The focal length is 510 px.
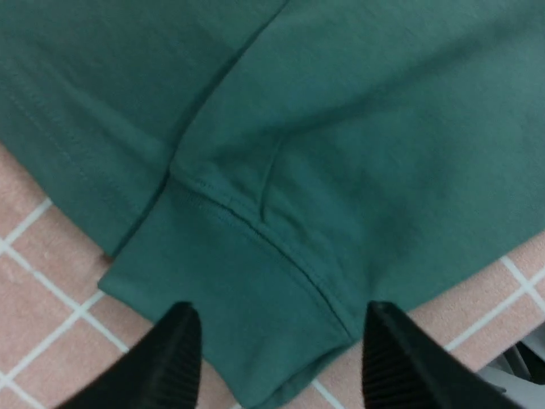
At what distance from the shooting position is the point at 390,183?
0.199m

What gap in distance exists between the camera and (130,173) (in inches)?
7.62

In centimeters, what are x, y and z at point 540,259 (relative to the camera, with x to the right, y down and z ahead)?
(11.0, 2.3, 21.2)

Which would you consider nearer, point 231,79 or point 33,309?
point 231,79

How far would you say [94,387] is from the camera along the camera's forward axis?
0.262 feet

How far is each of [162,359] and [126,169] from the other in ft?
0.388

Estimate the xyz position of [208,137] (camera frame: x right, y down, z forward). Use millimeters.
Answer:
(-24, -25, 188)

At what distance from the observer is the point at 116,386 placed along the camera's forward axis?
0.262 feet

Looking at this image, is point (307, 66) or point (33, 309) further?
point (33, 309)

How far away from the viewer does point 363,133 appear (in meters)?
0.194

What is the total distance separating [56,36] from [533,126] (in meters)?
0.178

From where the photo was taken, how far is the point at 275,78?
0.612 ft

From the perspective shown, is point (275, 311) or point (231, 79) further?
point (275, 311)

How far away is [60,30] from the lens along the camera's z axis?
181 mm

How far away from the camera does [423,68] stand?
0.624 ft

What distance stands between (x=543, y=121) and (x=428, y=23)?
58mm

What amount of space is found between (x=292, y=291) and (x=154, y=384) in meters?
0.129

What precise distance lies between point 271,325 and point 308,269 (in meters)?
0.028

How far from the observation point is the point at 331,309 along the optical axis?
21.0 centimetres

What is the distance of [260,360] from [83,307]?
0.075m

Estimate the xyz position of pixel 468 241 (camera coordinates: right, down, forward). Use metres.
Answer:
(0.078, 0.015, 0.206)
